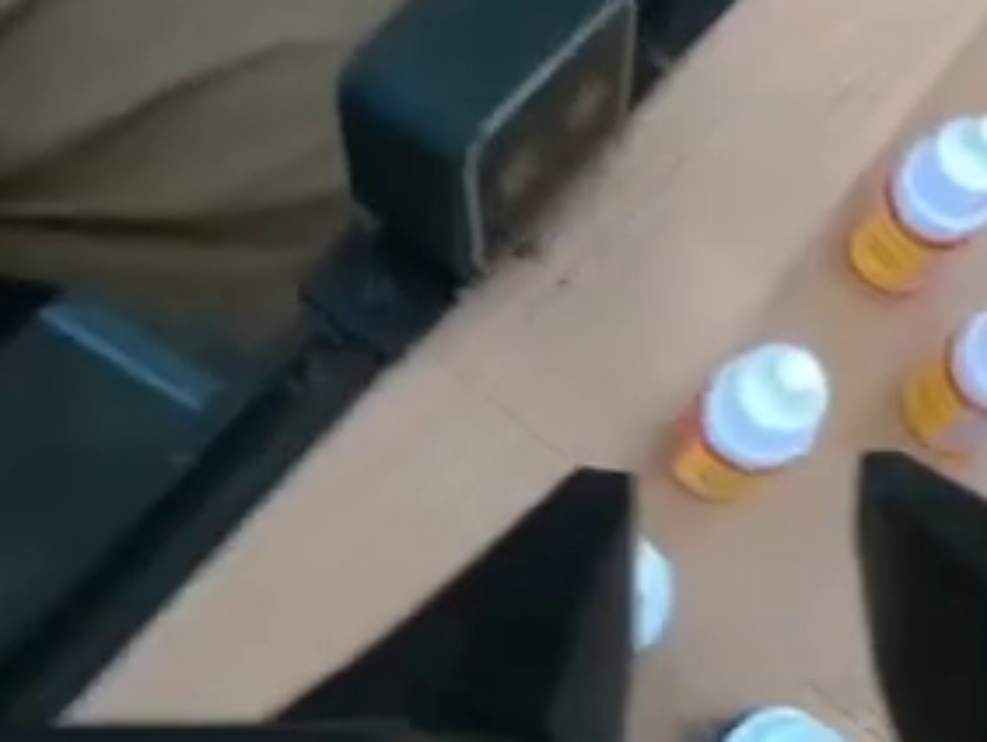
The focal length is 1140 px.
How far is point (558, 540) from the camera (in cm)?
8.3
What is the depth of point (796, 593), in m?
0.198
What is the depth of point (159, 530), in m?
0.186
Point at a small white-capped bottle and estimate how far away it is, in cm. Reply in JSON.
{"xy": [957, 169], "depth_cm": 18.8}
